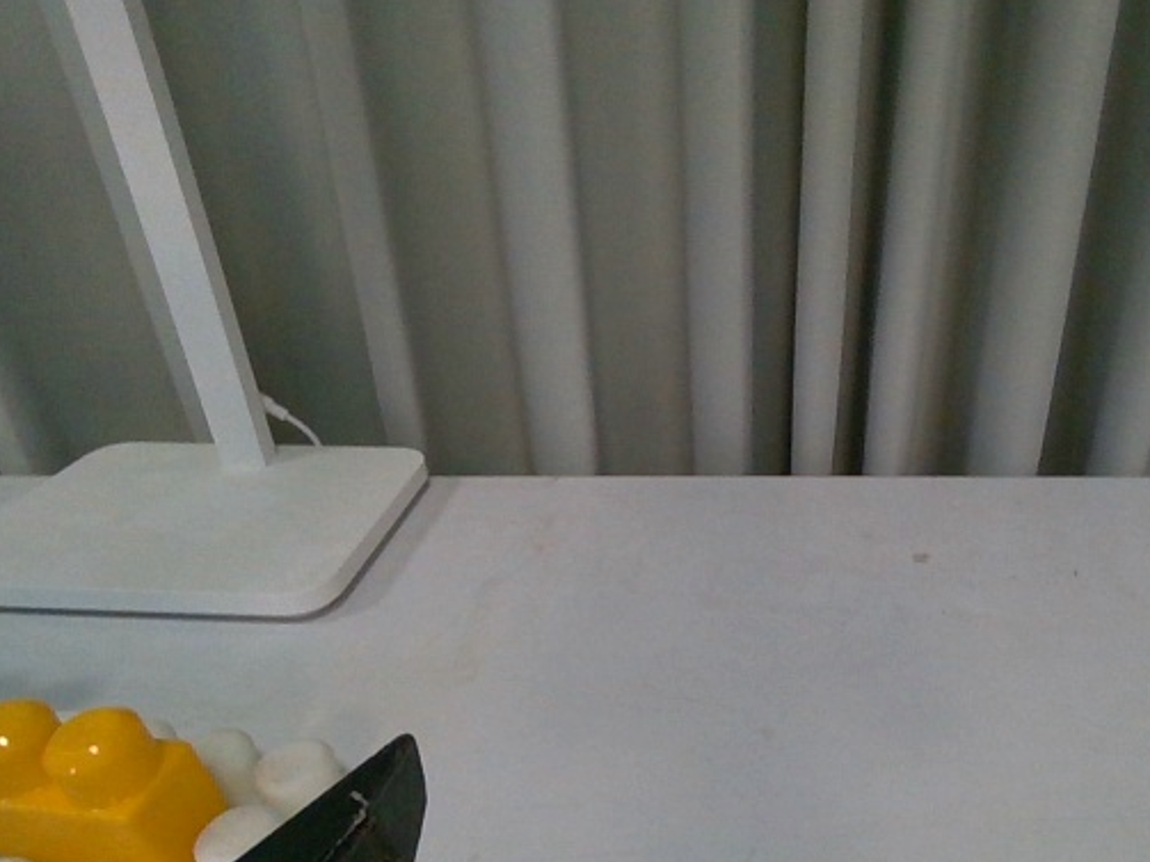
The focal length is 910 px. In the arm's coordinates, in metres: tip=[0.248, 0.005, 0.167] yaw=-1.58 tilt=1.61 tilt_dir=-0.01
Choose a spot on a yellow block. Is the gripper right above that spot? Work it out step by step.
Yellow block: at (76, 785)
Going straight down, the gripper lands: below the image
Error right in the image ≈ -0.191 m
Error up in the image ≈ 0.117 m
Image right, in the arm's axes = (cos(yaw), sin(yaw)) = (cos(-1.58), sin(-1.58)) = (-0.009, -1.000)
Image up, in the arm's axes = (-sin(yaw), cos(yaw)) = (1.000, -0.009)
Move = error right · image right + error up · image up = -0.191 · (-0.009, -1.000) + 0.117 · (1.000, -0.009) = (0.119, 0.190) m
Goal = tip + move = (0.248, 0.005) + (0.119, 0.190) = (0.367, 0.195) m
Distance to move = √(0.119² + 0.190²) = 0.224 m
Lined up (within 0.02 m)? 0.224 ≥ 0.02, so no
